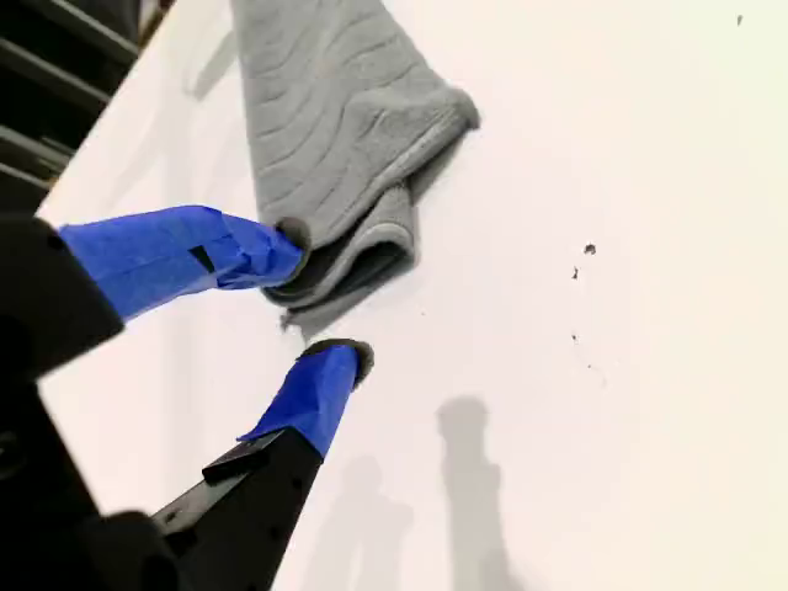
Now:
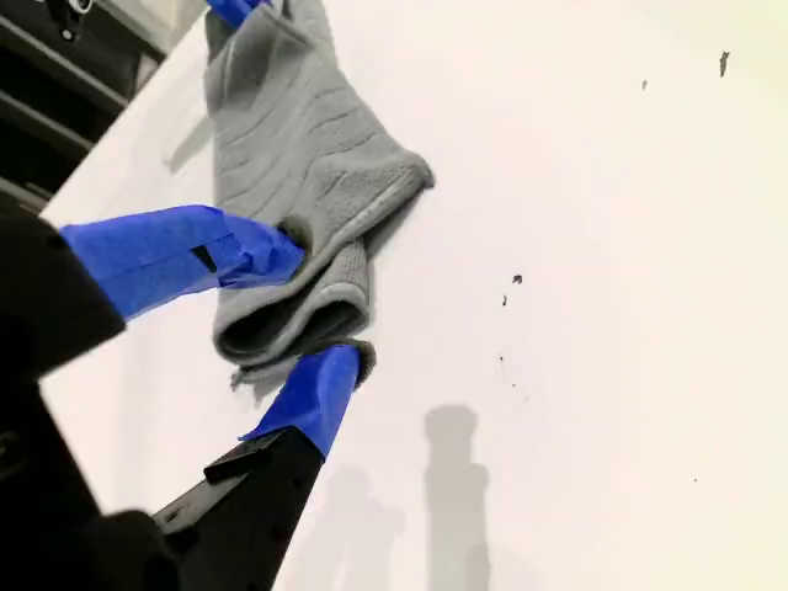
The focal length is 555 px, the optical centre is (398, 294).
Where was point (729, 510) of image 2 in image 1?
out of view
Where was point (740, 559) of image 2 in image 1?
out of view
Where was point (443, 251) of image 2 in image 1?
[506, 214]
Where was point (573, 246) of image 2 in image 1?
[659, 212]
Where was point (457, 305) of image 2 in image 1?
[522, 275]
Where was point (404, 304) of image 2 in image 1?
[462, 272]
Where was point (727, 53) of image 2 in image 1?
out of view
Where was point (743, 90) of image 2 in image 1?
out of view
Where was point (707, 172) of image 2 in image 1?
out of view
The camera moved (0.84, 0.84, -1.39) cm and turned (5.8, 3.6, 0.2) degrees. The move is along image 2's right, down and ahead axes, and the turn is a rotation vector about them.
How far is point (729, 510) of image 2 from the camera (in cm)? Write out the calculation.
Match in image 1: out of view, so can't triangulate
Depth by eye ≈ 13.3 cm
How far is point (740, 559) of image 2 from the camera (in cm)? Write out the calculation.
Match in image 1: out of view, so can't triangulate
Depth by eye ≈ 12.8 cm
